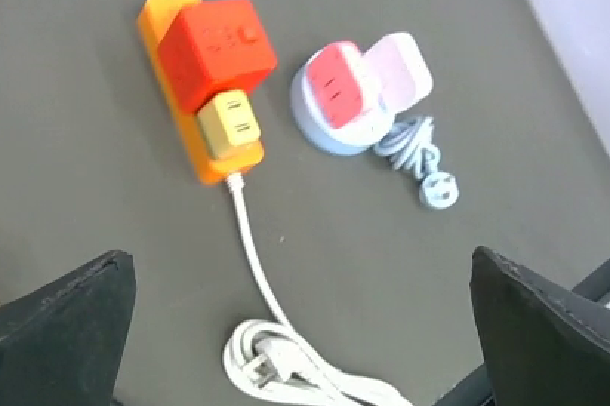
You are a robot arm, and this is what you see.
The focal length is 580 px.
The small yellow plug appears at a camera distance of four hundred sixteen millimetres.
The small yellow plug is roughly forty millimetres across.
